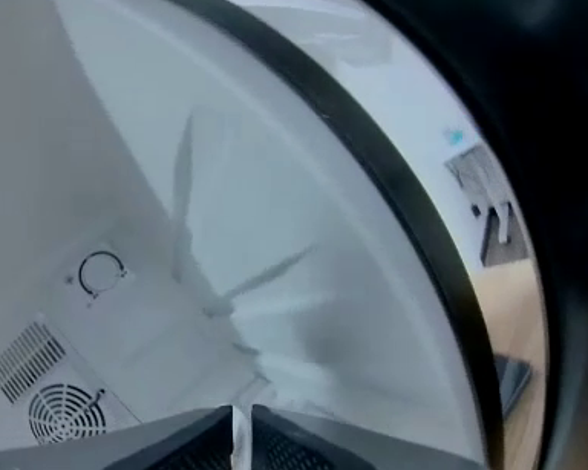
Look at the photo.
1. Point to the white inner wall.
(57, 202)
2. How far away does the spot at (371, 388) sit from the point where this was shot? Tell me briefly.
The scene depth at the spot at (371, 388) is 7 cm.
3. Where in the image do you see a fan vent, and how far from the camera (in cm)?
(66, 412), 10 cm
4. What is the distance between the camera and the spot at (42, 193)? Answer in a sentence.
By my estimate, the spot at (42, 193) is 10 cm from the camera.
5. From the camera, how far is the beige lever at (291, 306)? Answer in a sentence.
I'd need a view that shows the beige lever, and this one doesn't.
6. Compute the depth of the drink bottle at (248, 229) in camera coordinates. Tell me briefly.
This photo doesn't show any drink bottle.
